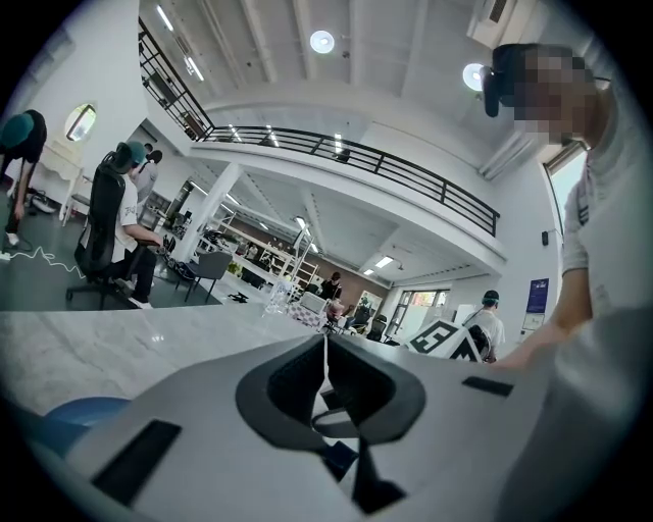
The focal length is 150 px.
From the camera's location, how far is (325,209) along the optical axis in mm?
3693

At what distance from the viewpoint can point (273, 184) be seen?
367.7 cm

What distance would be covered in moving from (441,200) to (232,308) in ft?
10.815

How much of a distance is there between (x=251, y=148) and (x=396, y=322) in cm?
652.8

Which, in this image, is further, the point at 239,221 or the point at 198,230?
the point at 239,221

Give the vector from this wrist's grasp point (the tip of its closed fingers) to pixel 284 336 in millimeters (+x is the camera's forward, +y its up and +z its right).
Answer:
(563, -313, -201)

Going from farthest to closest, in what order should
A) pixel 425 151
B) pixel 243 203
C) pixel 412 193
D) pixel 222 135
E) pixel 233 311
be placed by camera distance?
pixel 243 203 → pixel 222 135 → pixel 425 151 → pixel 412 193 → pixel 233 311

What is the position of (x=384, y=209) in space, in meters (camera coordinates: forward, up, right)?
(2.166, 0.758, 0.886)

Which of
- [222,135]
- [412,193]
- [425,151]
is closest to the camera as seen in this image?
[412,193]

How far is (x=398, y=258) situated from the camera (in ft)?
14.054

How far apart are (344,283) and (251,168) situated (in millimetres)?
4880

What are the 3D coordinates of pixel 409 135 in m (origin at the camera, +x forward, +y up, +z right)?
(2.784, 2.969, 2.006)

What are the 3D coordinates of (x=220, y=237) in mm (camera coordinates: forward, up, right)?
(2569, 432, -1960)

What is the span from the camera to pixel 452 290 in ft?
9.893

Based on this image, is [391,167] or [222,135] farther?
[222,135]

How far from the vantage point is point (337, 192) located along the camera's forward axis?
2.318m

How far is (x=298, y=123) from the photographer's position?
16.802 ft

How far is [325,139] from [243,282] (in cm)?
341.1

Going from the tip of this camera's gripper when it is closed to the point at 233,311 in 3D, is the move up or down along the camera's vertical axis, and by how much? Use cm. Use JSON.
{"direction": "down", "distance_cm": 18.5}

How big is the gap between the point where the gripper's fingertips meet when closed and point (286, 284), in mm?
784

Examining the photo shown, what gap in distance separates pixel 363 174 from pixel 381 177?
10.99 inches

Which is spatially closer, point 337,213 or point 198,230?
point 198,230

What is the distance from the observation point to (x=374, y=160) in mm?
2610

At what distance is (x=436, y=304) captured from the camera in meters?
3.789

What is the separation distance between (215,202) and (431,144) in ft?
16.220

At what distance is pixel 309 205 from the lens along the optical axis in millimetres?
3576

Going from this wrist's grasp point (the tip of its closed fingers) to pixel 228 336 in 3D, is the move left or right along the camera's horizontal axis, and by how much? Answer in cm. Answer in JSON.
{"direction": "left", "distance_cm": 33.4}
